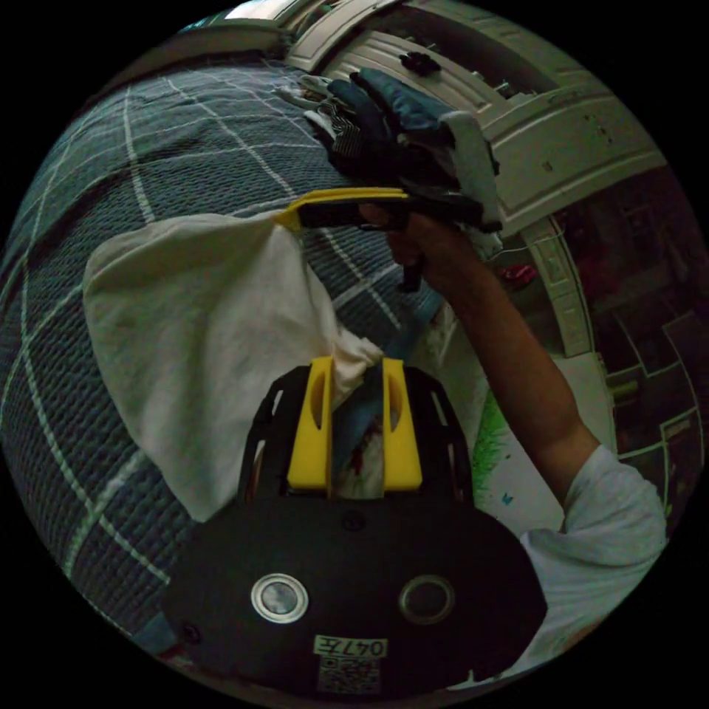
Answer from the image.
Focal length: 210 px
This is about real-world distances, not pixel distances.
Q1. Straight-line distance, the spot at (216,446) to the spot at (438,354)?
A1. approx. 37.0 cm

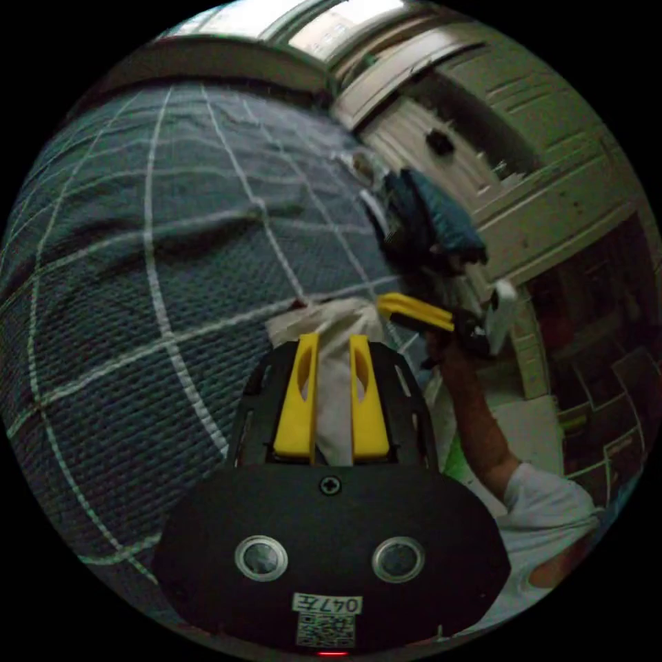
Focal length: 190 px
Q2. Straight-line distance, the spot at (329,258) to the spot at (379,293)?
A2. approx. 15.4 cm

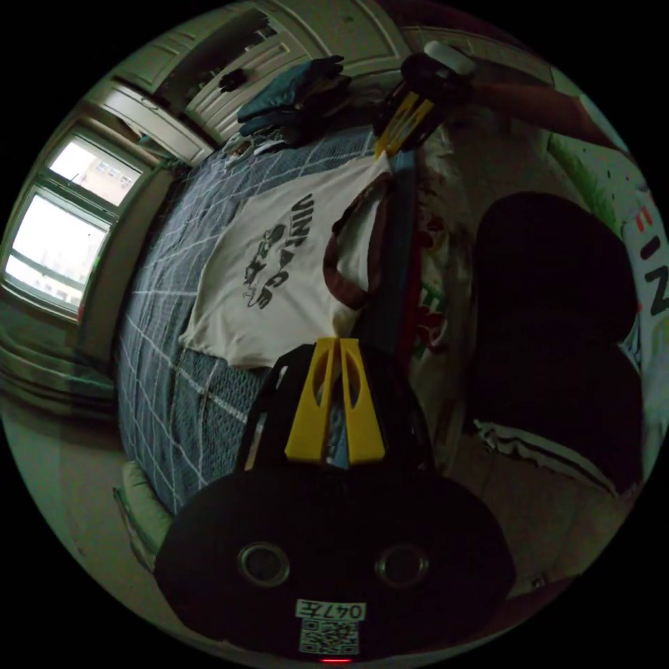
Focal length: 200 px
Q3. Straight-line distance, the spot at (440,313) to the spot at (371,265)?
A3. approx. 10.1 cm

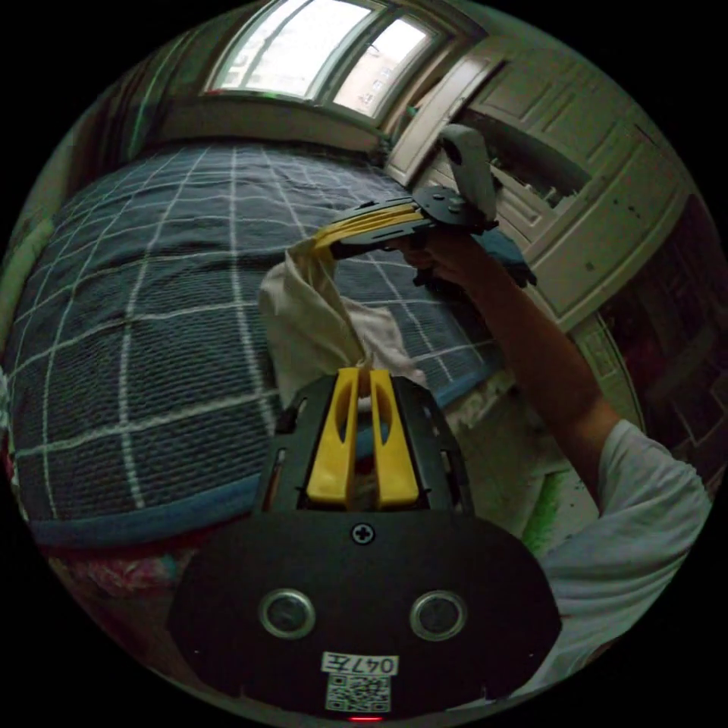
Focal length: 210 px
Q4. Straight-line distance, the spot at (238,415) to the spot at (441,553)?
A4. approx. 28.0 cm

